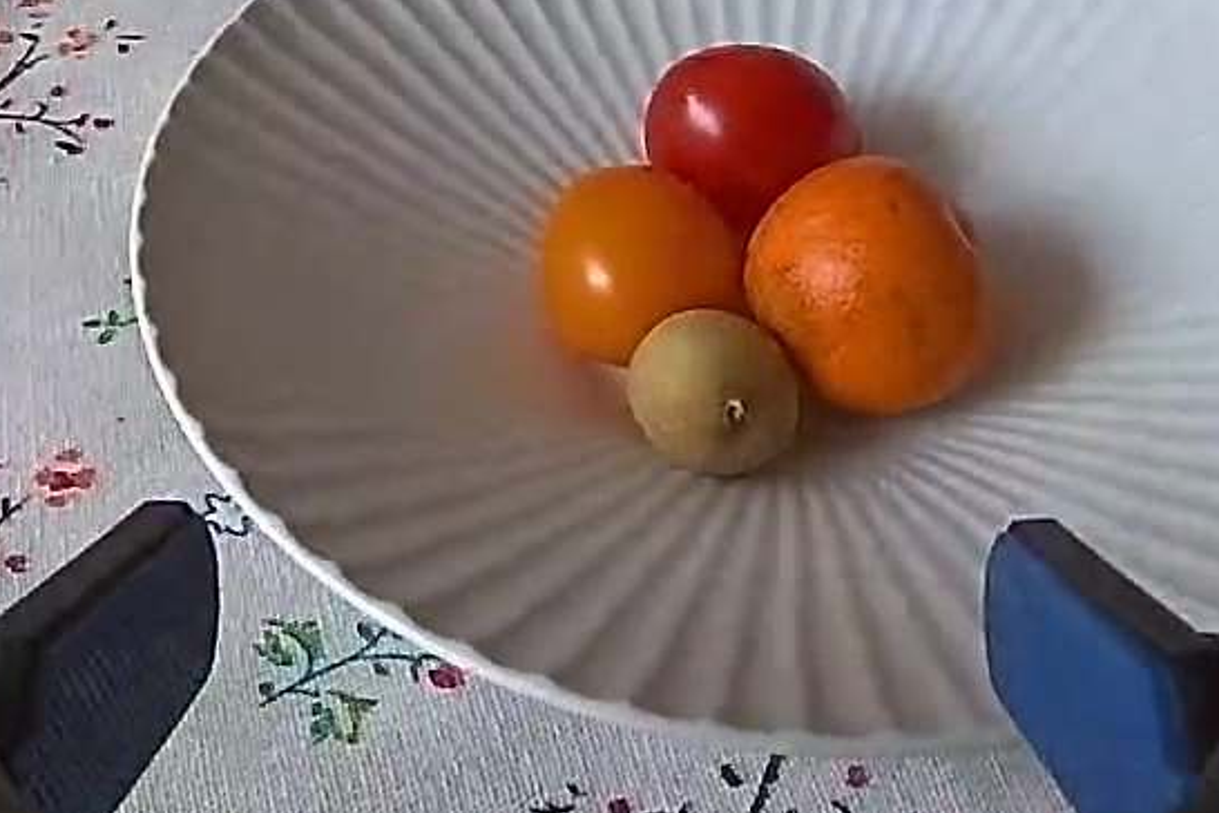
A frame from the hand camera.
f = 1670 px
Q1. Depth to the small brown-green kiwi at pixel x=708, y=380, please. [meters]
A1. approximately 0.24 m

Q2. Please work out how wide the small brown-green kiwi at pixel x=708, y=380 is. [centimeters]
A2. approximately 3 cm

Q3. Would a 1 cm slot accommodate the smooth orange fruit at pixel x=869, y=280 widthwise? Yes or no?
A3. no

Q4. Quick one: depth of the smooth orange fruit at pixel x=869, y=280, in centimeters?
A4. approximately 25 cm

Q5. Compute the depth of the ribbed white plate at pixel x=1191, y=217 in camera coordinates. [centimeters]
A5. approximately 28 cm

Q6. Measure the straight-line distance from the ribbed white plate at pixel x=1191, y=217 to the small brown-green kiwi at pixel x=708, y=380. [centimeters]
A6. approximately 10 cm

